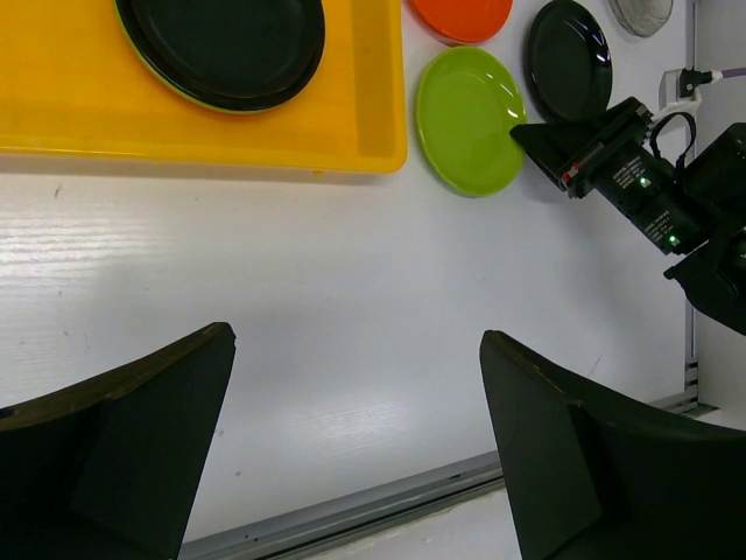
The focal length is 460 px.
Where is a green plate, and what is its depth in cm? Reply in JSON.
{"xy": [470, 102], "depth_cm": 47.9}
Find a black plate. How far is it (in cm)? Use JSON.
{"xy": [275, 67], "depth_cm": 35.8}
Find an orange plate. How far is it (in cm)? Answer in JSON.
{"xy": [459, 20], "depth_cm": 46.5}
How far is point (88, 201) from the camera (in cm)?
31.7
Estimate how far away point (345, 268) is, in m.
0.42
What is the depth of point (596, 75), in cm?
57.4
